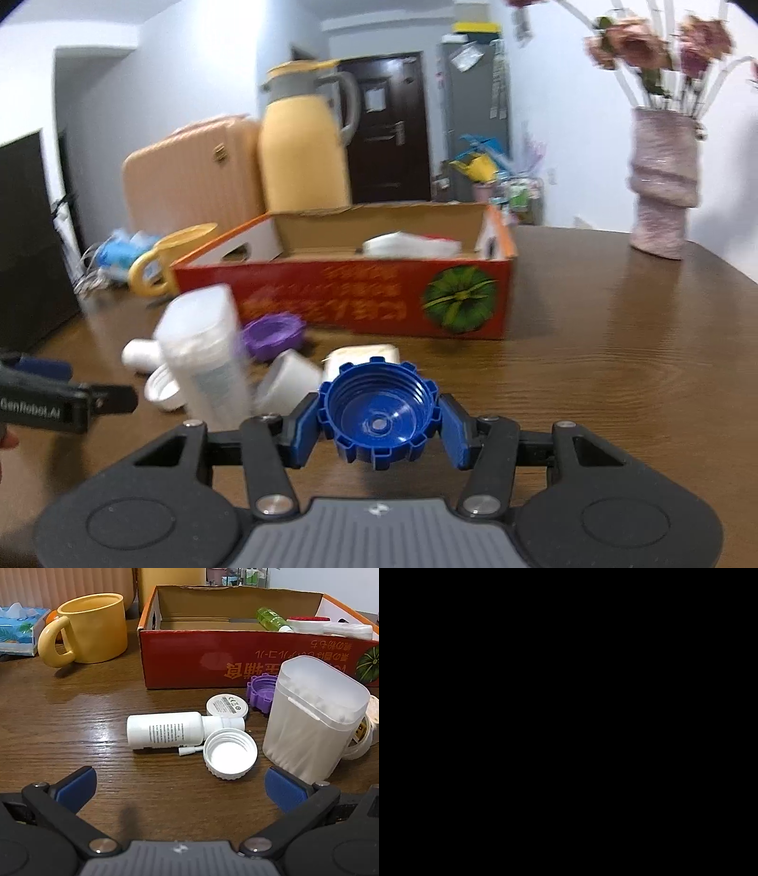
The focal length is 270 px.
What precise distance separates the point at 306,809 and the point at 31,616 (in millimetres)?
443

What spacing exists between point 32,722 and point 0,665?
197 millimetres

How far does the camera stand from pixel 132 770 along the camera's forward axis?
0.672 feet

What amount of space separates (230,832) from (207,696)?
5.97 inches

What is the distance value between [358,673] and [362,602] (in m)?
0.909

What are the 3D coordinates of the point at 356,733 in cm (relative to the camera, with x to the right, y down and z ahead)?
(13.6, 1.2, 18.6)

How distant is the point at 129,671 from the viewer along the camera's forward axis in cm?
31.9

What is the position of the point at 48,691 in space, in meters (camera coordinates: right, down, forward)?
(-0.172, -0.036, 0.290)

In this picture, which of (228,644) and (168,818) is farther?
(228,644)

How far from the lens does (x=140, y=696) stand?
0.915 feet

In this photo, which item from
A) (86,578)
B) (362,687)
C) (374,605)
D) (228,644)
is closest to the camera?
(362,687)

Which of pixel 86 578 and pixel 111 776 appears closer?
pixel 111 776

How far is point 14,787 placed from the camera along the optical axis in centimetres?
18.3

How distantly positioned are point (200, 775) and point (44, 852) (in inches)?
6.17

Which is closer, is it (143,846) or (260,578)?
(143,846)

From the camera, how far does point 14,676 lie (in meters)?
0.317

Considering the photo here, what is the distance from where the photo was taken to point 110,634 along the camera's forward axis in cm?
32.3

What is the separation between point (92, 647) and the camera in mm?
320

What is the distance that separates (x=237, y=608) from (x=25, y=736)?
39.4cm

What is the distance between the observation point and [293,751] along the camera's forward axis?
0.591 ft

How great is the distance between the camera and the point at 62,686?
29.7 cm

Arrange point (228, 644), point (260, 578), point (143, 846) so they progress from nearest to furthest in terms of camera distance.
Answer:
point (143, 846) < point (228, 644) < point (260, 578)

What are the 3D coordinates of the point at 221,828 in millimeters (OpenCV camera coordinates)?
(21, 72, 167)
